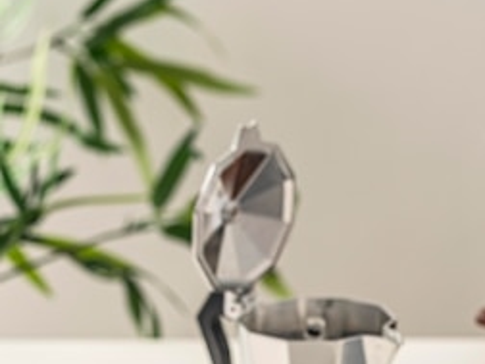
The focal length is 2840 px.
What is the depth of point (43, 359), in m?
2.085
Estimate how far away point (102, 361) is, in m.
2.075
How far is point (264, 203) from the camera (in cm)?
166.7
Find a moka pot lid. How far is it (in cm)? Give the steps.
Pixel: (243, 212)
Edge pixels: (226, 289), (256, 126)
Span in the image = sqrt((256 - 226)**2 + (289 - 126)**2) = 166 px
True span ~ 9.7 cm
Distance = focal length * true span / span in the image = 2840 * 9.7 / 166 = 166.0 cm
